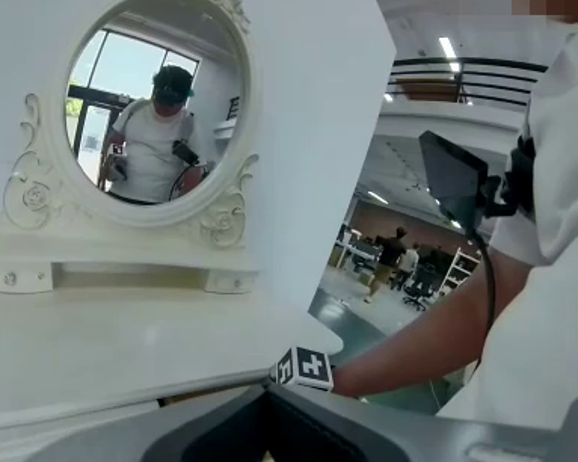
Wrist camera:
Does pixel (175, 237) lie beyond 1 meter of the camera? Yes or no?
No
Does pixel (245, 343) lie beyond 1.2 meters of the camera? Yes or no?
No
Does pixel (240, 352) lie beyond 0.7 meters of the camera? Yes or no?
No
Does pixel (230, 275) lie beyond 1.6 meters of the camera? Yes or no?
No
